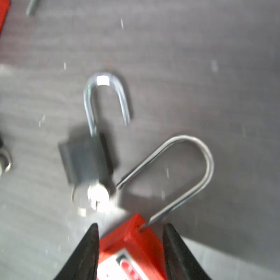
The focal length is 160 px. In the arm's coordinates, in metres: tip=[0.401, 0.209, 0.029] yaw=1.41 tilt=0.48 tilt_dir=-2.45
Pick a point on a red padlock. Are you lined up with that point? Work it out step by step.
Red padlock: pixel (131, 247)
Spot straight below the gripper: (130, 231)
Error right in the image ≈ 0.004 m
Error up in the image ≈ -0.002 m
Image right, in the arm's axes = (cos(yaw), sin(yaw)) = (cos(1.41), sin(1.41)) = (0.160, 0.987)
Image up, in the arm's axes = (-sin(yaw), cos(yaw)) = (-0.987, 0.160)
Move = error right × image right + error up × image up = 0.004 × (0.160, 0.987) + (-0.002) × (-0.987, 0.160) = (0.003, 0.004) m
Goal = tip + move = (0.401, 0.209) + (0.003, 0.004) = (0.404, 0.213) m
Length of the move = √(0.003² + 0.004²) = 0.005 m
Lined up (within 0.02 m)? 0.005 < 0.02, so yes
